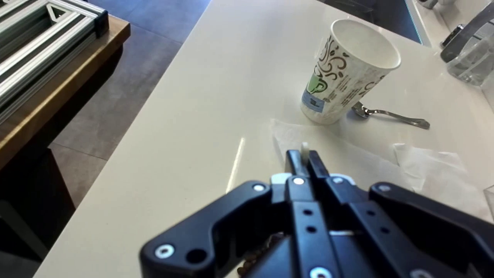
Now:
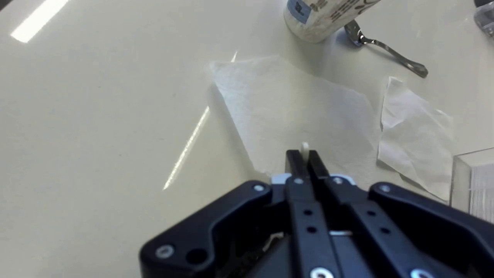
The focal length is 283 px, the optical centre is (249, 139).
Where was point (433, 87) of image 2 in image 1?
[438, 135]
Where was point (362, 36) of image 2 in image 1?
[366, 110]
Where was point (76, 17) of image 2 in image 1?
[159, 149]
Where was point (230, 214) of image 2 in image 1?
on the gripper
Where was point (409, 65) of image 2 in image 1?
[411, 122]
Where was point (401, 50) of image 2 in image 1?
[400, 112]
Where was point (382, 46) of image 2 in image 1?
[383, 112]
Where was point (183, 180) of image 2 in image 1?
hidden
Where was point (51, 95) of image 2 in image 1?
[154, 212]
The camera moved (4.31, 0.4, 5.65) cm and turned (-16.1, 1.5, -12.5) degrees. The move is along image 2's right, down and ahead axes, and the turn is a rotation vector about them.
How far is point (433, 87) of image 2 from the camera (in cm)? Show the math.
Same point in image 1: (438, 135)
Lens distortion: small
Without the rotation = (438, 135) rotated by (16.1, -1.5, 12.5) degrees = (437, 96)
Parallax in y = 96 - 87 = 9 px, too small to triangulate
Depth by eye: about 39.7 cm
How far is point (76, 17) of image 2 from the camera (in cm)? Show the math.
Same point in image 1: (159, 149)
Lens distortion: small
Without the rotation = (159, 149) rotated by (16.1, -1.5, 12.5) degrees = (156, 46)
Parallax in x = 156 - 76 = 80 px
Pixels from centre = 156 - 249 = -93 px
Depth = (focal length * move right - pixels from centre * move ahead) / parallax = (283 * 4.31 - (-93) * 5.65) / 80 = (1219.73 - (-525.45)) / 80 = 1745.18 / 80 = 21.8 cm
